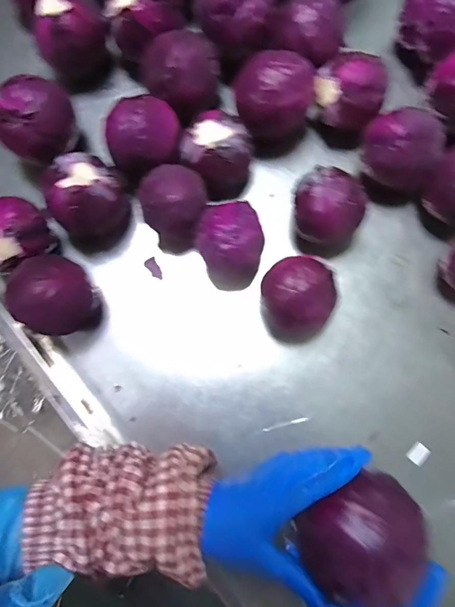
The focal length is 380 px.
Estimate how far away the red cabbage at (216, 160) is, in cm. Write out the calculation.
Edge pixels: (216, 109), (216, 201)
Actual size: about 13.0 cm
Size in pixels = 201 - 109 = 92 px
Distance from the camera = focal length * actual size / size in pixels = 380 * 13.0 / 92 = 53.7 cm
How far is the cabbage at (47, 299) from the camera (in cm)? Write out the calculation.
Edge pixels: (3, 301), (102, 301)
Actual size: about 12.7 cm
Size in pixels = 102 - 3 = 99 px
Distance from the camera = focal length * actual size / size in pixels = 380 * 12.7 / 99 = 48.7 cm
